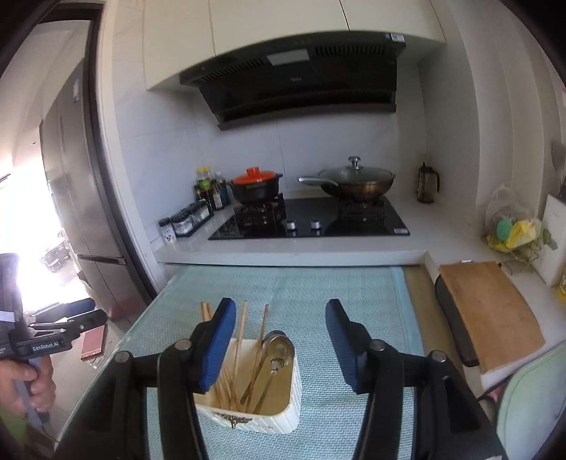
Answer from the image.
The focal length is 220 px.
Question: Does the red-lidded pot fit in 10 centimetres of space side to side? True or false?
Answer: false

Question: Please compute the straight-line distance between the red-lidded pot at (256, 185) and the black hob at (354, 214). In centimetres, please. Roughly is fine. Don't use digits.
Answer: forty centimetres

Question: Is the fridge or the metal spoon at (264, 350) the nearer one?
Answer: the metal spoon

Question: What is the distance between the camera and the black hob? In centimetres, please. Roughly is fine. Don't use digits.
Answer: seventy-eight centimetres

Question: From where this photo was taken, how far away is the red-lidded pot? In centimetres, please. Roughly is fine. Don't use digits.
Answer: eighty-four centimetres

